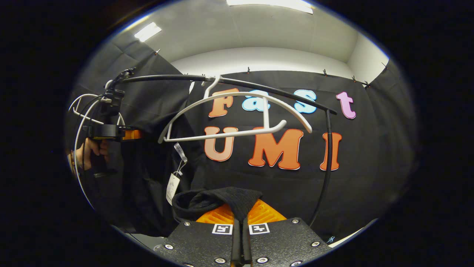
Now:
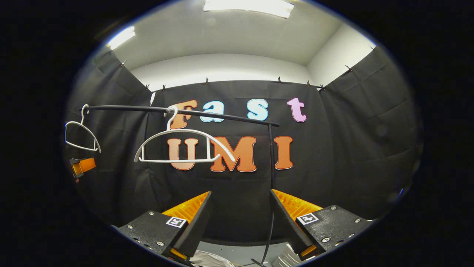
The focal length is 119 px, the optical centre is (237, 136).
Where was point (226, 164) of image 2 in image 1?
[267, 159]
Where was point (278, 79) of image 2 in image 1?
[324, 72]
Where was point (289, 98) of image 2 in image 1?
[338, 92]
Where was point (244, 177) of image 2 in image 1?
[284, 175]
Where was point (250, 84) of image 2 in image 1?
[296, 74]
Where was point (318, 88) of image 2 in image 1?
[364, 85]
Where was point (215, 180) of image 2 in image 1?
[250, 176]
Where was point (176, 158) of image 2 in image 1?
[211, 147]
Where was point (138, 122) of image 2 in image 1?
[175, 108]
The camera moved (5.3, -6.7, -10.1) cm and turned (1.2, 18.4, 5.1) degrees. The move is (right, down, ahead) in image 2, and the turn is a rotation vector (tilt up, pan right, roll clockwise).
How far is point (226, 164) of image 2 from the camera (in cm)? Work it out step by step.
In image 1: (267, 159)
Lens distortion: too large to triangulate
Depth ≈ 97.5 cm
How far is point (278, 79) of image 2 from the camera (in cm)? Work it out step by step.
In image 1: (324, 72)
Lens distortion: too large to triangulate
Depth ≈ 110.6 cm
